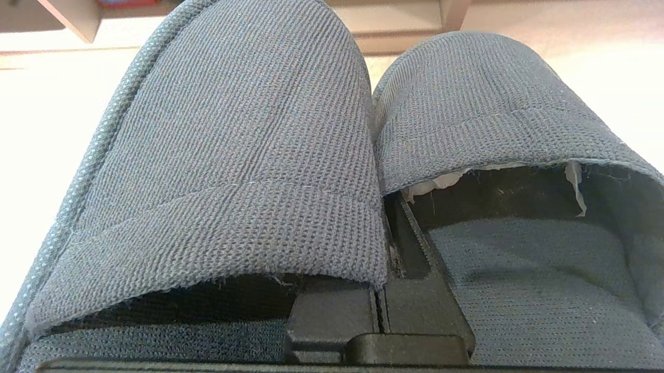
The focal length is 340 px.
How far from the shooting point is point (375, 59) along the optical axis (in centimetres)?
77.9

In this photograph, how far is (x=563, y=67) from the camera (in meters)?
0.752

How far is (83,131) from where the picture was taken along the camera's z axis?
765mm

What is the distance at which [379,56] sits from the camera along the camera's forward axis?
0.783 m

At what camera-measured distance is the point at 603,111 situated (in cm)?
71.6
